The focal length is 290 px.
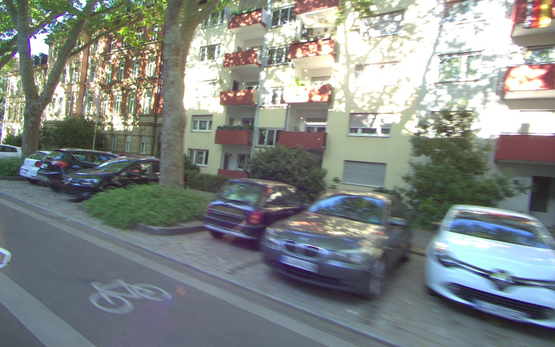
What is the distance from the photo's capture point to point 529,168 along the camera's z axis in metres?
12.6

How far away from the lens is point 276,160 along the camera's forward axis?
50.4ft

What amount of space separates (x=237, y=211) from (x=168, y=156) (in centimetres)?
374

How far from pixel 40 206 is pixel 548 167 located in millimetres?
18906

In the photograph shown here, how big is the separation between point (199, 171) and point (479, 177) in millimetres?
16584

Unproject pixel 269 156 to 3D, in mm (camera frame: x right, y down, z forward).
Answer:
(-493, -1277, 15455)

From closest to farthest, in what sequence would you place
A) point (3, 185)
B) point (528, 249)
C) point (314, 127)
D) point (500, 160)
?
point (528, 249) < point (3, 185) < point (500, 160) < point (314, 127)

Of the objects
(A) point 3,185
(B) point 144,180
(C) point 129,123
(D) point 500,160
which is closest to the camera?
(B) point 144,180

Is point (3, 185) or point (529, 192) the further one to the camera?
point (529, 192)

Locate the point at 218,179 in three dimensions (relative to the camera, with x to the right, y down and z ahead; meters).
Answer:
(-3.74, -0.12, 17.73)

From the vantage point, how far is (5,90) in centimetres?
4644

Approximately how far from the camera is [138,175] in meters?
9.84

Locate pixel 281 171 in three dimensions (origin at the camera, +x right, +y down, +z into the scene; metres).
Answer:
(0.16, -0.46, 14.66)

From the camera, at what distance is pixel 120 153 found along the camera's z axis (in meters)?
28.4

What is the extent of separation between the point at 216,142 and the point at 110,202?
1437cm

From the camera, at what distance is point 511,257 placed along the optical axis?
12.6ft

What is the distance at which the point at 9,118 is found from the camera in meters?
46.0

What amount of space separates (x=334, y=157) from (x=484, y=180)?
26.0 feet

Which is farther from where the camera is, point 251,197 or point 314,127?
point 314,127

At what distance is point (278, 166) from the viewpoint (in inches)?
601

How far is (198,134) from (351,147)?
42.1 ft

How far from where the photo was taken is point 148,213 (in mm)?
6702

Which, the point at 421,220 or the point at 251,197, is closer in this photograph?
the point at 251,197
